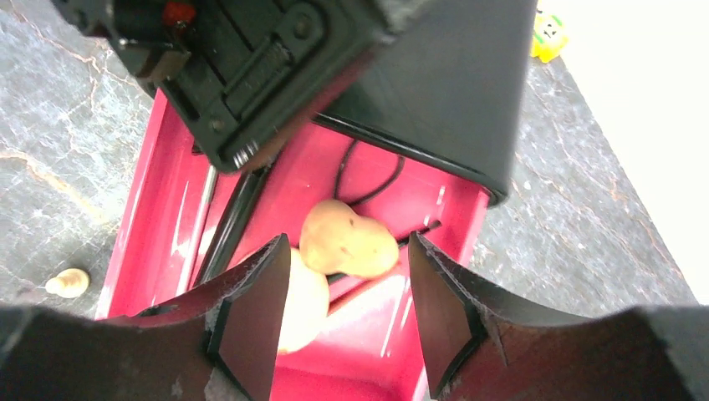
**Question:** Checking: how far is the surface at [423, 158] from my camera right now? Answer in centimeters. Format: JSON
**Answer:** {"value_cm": 17}

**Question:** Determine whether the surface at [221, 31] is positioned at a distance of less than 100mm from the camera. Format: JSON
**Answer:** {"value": true}

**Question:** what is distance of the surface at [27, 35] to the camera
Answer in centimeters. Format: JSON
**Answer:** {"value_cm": 29}

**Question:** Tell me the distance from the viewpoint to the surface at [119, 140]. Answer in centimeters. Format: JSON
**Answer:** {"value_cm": 30}

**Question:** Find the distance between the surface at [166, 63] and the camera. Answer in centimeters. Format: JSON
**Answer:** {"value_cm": 8}

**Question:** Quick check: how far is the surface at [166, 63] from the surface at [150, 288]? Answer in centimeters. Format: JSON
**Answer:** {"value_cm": 15}

